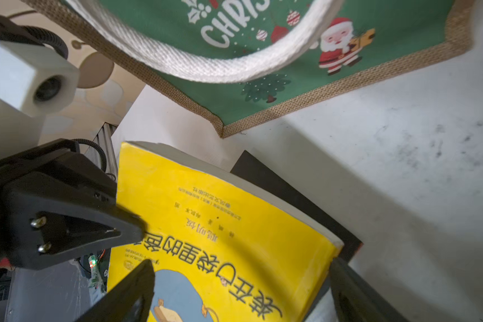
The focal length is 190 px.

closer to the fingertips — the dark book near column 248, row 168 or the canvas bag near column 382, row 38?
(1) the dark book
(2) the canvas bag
1
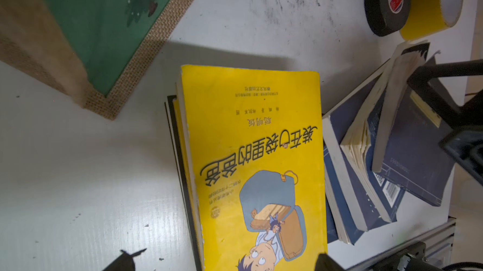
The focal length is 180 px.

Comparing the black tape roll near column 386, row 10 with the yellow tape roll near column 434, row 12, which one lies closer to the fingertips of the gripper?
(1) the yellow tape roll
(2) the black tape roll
2
